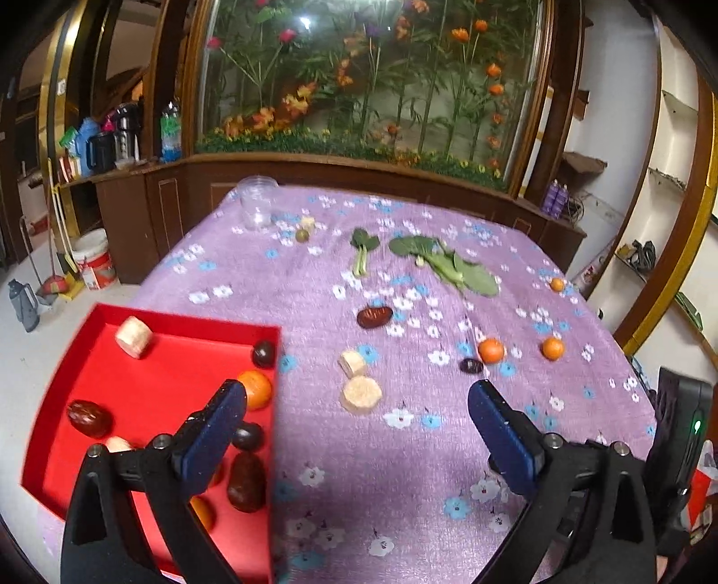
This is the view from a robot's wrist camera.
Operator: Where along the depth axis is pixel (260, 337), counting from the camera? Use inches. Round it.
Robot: 10 inches.
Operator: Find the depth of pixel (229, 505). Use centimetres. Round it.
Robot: 15 centimetres.
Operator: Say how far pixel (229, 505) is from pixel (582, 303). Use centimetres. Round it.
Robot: 71 centimetres.
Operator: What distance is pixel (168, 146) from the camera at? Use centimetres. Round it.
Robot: 98 centimetres.
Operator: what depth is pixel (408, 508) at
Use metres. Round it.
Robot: 0.17 metres.
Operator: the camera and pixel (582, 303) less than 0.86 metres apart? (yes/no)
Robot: Yes.
